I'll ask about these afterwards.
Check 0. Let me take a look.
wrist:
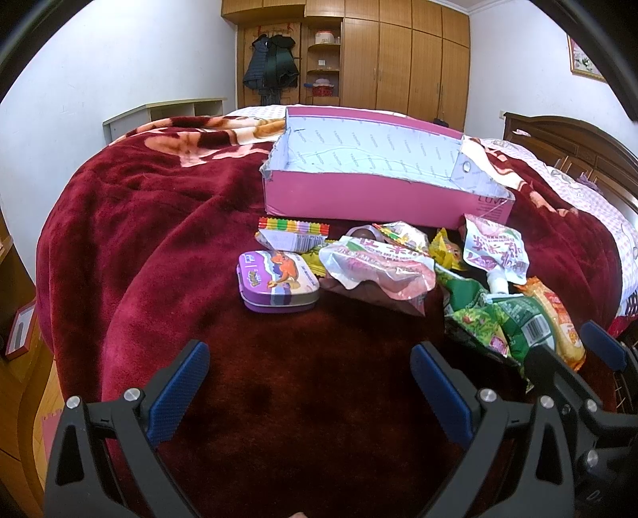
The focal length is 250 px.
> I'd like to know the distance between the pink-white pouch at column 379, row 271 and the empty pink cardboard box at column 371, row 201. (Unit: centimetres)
10.0 cm
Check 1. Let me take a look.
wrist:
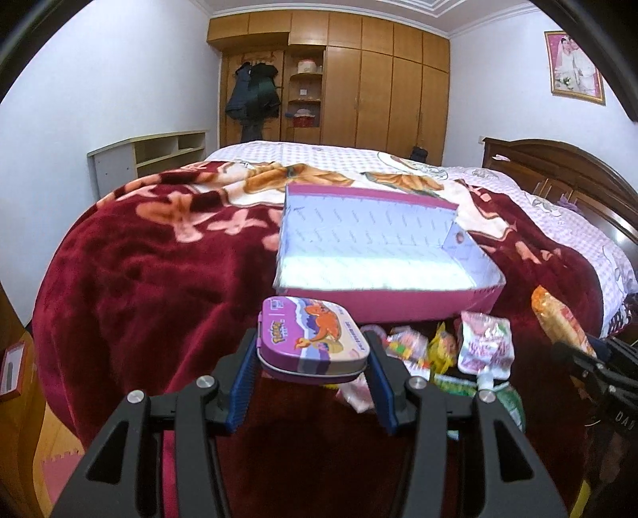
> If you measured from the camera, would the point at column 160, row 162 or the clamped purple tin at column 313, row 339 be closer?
The clamped purple tin at column 313, row 339
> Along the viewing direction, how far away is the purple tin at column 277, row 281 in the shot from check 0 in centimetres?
14.2 cm
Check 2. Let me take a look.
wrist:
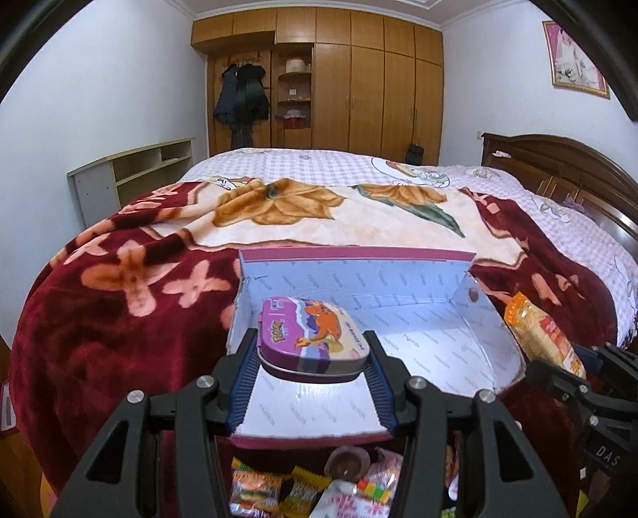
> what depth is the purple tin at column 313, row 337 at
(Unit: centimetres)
10.1 cm
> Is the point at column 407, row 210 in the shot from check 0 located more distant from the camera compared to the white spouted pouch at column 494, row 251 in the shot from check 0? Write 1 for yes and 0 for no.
1
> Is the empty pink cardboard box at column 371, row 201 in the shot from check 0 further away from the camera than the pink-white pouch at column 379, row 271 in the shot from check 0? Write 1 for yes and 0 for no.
1
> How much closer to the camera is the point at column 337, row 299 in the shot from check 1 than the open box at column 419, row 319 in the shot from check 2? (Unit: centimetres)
5.9 cm
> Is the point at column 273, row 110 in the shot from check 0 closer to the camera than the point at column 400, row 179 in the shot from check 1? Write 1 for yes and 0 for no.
0
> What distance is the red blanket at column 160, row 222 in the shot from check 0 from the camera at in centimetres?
20.6 cm
